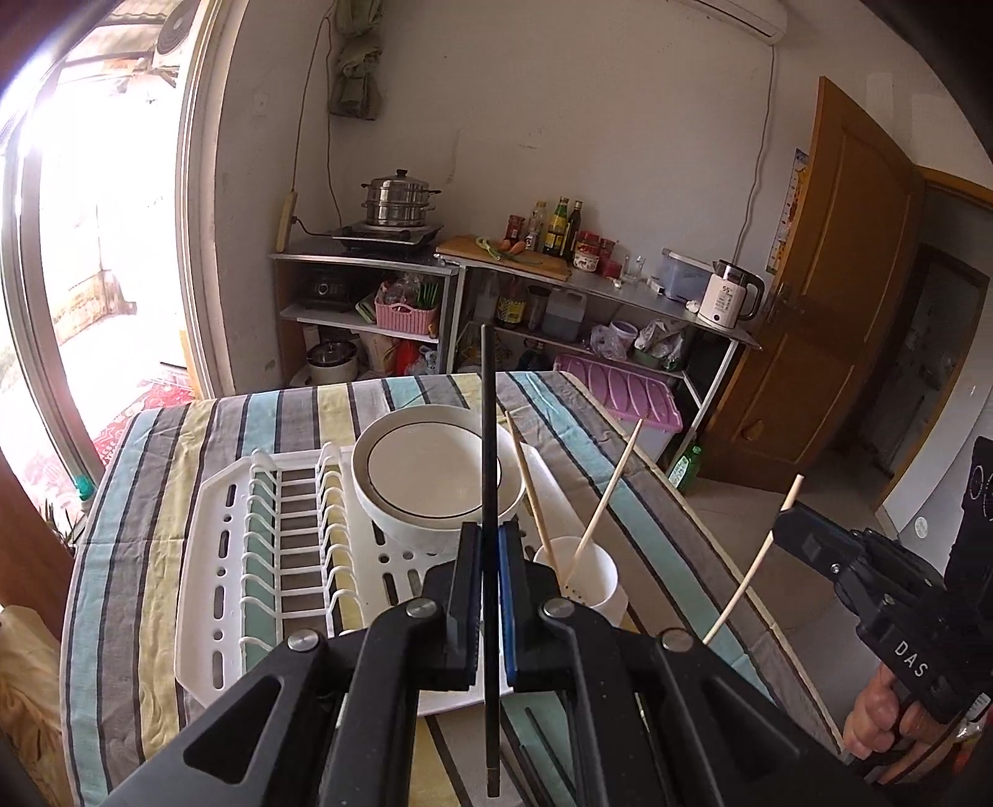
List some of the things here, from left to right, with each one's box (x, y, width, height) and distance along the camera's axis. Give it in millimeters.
white dish rack: [175, 444, 408, 271]; 306 mm
white bowl: [353, 405, 172, 152]; 338 mm
pink plastic basket: [375, 302, 65, 33]; 1281 mm
wooden cutting board: [436, 235, 134, 46]; 1209 mm
white cup: [534, 536, 95, 90]; 288 mm
green bottle: [543, 197, 25, 60]; 1375 mm
pink plastic basket: [554, 354, 129, 79]; 1442 mm
green bottle: [668, 444, 34, 48]; 1429 mm
white electric kettle: [698, 261, 67, 69]; 1067 mm

